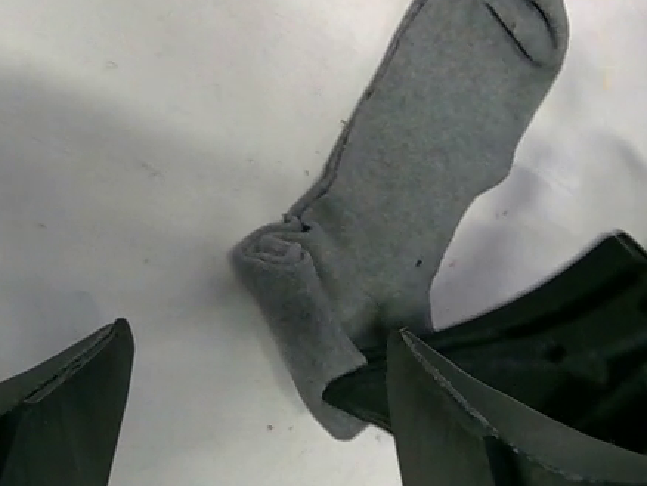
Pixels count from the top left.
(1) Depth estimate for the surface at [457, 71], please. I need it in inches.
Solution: Around 9.5 in
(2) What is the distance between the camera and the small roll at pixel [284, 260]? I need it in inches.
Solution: Around 8.0 in
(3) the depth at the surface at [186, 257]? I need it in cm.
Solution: Around 19.0 cm
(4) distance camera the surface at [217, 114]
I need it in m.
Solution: Around 0.182 m
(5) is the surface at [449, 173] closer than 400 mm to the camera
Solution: Yes
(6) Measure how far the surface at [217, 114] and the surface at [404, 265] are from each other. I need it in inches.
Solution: Around 4.5 in
